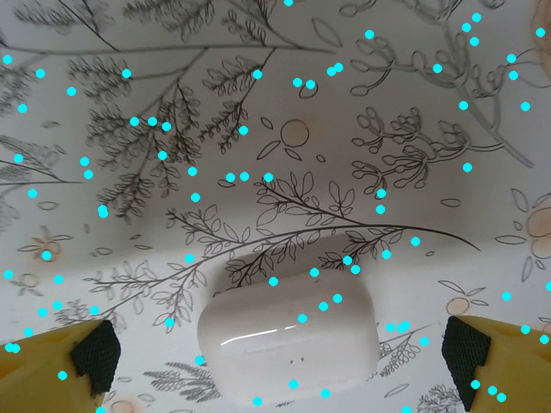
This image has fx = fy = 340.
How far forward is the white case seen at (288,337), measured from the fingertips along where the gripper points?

1.0 centimeters

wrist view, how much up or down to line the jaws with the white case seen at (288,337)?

down 1.2 centimeters

